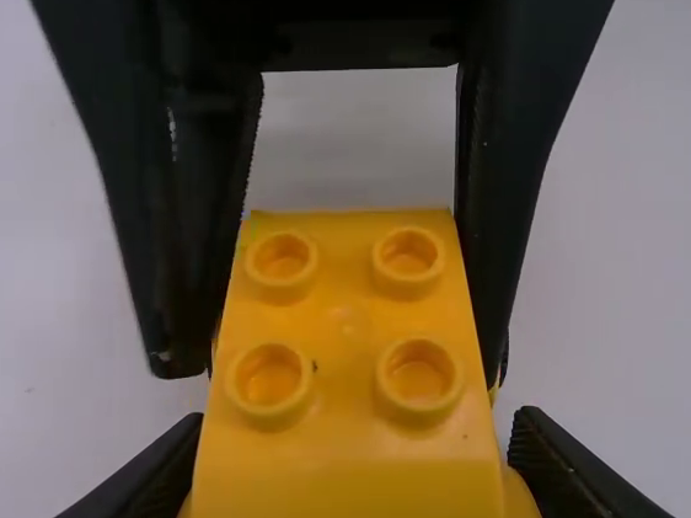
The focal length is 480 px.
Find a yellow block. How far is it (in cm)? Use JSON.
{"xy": [347, 443], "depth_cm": 5.3}
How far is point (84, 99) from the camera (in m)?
0.07
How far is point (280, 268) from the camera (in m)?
0.07
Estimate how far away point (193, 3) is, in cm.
7.7
